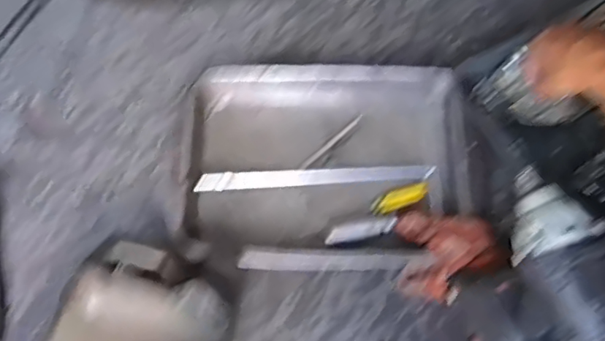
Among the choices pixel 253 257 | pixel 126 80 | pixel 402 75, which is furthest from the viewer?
pixel 126 80

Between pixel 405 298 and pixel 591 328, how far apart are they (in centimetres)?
25.9

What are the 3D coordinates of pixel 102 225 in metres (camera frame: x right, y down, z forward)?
(-0.239, 0.065, 0.656)

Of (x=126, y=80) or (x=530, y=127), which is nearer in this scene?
(x=530, y=127)

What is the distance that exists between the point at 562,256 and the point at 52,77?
0.652 metres

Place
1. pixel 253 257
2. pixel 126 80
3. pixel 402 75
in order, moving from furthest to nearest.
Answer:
pixel 126 80
pixel 402 75
pixel 253 257

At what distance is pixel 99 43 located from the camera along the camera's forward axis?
2.526 feet

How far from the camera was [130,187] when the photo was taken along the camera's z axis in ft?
2.221

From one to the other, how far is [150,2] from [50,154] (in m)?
0.230

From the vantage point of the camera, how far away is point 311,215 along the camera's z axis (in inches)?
25.45

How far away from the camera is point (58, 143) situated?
0.705m

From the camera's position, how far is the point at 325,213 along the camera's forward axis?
0.642m

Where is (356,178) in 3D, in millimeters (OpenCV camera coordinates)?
(66, 9, 667)

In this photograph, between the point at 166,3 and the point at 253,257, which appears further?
the point at 166,3

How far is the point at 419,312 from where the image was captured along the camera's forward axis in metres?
0.622

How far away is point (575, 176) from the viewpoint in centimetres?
66.1

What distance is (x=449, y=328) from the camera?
0.607m

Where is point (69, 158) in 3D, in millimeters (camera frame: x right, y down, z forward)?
(-298, -15, 701)

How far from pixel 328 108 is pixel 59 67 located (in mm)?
371

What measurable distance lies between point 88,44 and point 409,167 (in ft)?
1.553

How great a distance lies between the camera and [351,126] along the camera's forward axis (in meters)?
0.693

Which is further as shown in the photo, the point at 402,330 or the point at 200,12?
the point at 200,12

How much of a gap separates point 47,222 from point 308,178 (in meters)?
0.321
